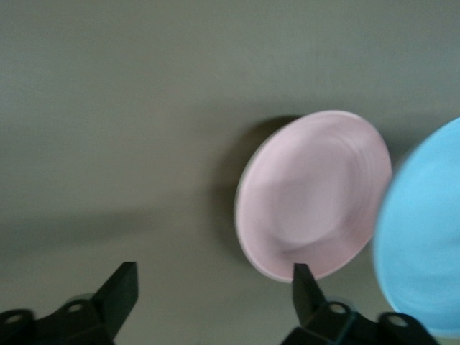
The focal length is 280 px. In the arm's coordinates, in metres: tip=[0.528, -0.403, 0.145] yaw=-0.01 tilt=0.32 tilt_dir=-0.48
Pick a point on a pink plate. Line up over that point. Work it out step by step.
Pink plate: at (312, 187)
Going straight down, the gripper lands at: (184, 204)
Gap right in the image ≈ 0.150 m
Gap up in the image ≈ 0.007 m
Image right, in the arm's axes = (cos(yaw), sin(yaw)) = (cos(-0.01), sin(-0.01)) = (1.000, -0.010)
Image up, in the arm's axes = (-sin(yaw), cos(yaw)) = (0.010, 1.000)
Move = gap right × image right + gap up × image up = 0.150 × (1.000, -0.010) + 0.007 × (0.010, 1.000) = (0.150, 0.005) m
Target = tip + move = (0.528, -0.403) + (0.150, 0.005) = (0.678, -0.398) m
Length of the move = √(0.150² + 0.005²) = 0.150 m
Already lined up (within 0.02 m)? 0.150 ≥ 0.02, so no
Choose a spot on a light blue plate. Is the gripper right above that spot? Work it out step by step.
Light blue plate: at (417, 283)
Going straight down, the gripper lands at: (184, 204)
Gap right in the image ≈ 0.287 m
Gap up in the image ≈ -0.125 m
Image right, in the arm's axes = (cos(yaw), sin(yaw)) = (cos(-0.01), sin(-0.01)) = (1.000, -0.010)
Image up, in the arm's axes = (-sin(yaw), cos(yaw)) = (0.010, 1.000)
Move = gap right × image right + gap up × image up = 0.287 × (1.000, -0.010) + (-0.125) × (0.010, 1.000) = (0.286, -0.128) m
Target = tip + move = (0.528, -0.403) + (0.286, -0.128) = (0.814, -0.531) m
Length of the move = √(0.286² + (-0.128)²) = 0.313 m
Lined up (within 0.02 m)? 0.313 ≥ 0.02, so no
